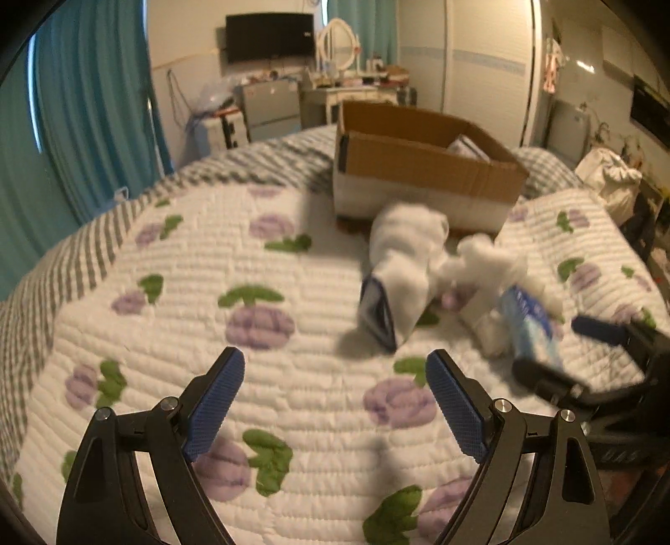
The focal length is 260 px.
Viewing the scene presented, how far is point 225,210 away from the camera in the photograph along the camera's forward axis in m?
0.274

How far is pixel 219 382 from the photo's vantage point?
85 mm

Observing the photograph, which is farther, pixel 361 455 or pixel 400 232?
pixel 400 232

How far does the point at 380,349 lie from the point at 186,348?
14.3 cm

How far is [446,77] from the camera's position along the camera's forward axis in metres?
1.619

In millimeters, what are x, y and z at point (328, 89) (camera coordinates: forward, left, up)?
(1508, 32, 1412)

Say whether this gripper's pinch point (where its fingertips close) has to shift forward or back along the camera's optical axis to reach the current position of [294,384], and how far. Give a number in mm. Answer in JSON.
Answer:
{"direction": "forward", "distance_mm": 28}

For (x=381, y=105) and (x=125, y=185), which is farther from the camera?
(x=125, y=185)

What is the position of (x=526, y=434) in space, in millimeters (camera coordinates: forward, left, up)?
(54, -62, -48)

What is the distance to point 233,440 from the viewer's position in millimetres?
130

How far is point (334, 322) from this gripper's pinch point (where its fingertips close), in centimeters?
6.3

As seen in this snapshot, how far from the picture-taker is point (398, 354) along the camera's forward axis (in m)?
0.182

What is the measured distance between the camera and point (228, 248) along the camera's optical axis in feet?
0.774

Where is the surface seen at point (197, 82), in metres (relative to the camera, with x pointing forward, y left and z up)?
(1.220, 0.947, 1.405)

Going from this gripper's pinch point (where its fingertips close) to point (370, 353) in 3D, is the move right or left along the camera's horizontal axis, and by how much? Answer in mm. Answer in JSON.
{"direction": "right", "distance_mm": 28}

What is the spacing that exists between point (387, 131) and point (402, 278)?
0.942 feet

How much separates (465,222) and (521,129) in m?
2.083

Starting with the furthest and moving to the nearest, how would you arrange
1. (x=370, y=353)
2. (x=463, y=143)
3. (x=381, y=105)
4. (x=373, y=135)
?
(x=373, y=135), (x=381, y=105), (x=463, y=143), (x=370, y=353)

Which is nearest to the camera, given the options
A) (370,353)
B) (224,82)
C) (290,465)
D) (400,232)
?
(290,465)

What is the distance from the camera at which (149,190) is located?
352 mm

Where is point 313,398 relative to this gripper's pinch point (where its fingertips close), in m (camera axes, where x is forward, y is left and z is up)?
(0.023, 0.012, -0.039)

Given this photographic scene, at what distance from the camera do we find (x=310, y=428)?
14.0cm

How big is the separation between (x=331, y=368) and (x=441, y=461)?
9.6 centimetres

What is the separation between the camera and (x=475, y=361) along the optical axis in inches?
6.76

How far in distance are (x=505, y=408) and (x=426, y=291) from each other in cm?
13.0

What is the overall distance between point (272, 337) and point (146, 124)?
2.026 metres
